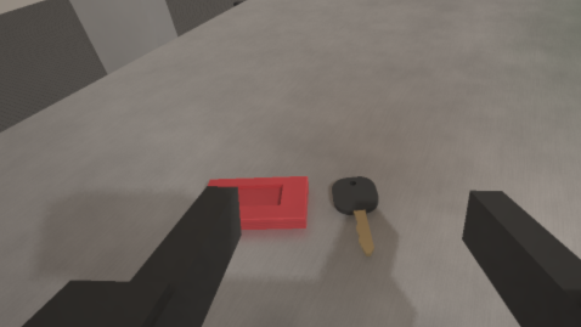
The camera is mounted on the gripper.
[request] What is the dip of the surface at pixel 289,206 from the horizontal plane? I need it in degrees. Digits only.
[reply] 0
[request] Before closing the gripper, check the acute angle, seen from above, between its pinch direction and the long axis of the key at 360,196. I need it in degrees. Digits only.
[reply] 84
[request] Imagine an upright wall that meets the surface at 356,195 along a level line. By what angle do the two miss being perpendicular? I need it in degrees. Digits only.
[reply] 0
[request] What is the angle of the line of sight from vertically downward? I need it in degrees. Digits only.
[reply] 49
